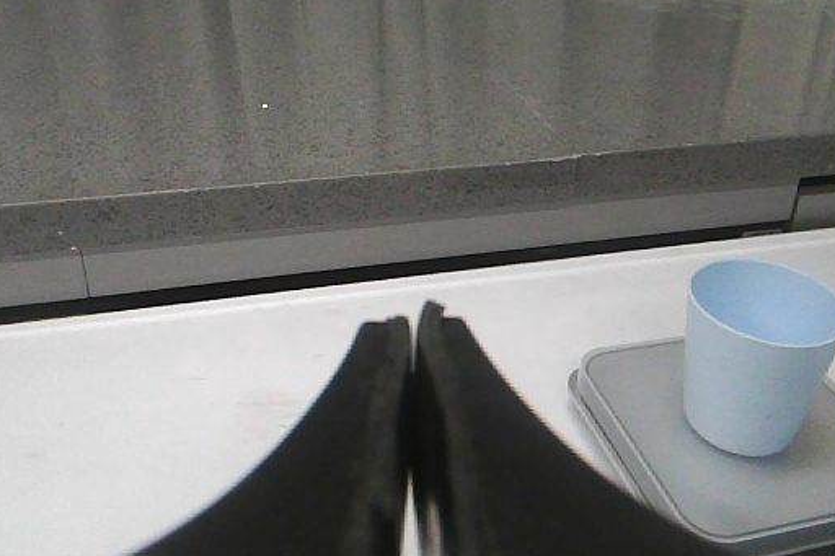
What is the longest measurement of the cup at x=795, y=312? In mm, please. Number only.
99

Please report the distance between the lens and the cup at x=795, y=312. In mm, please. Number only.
418

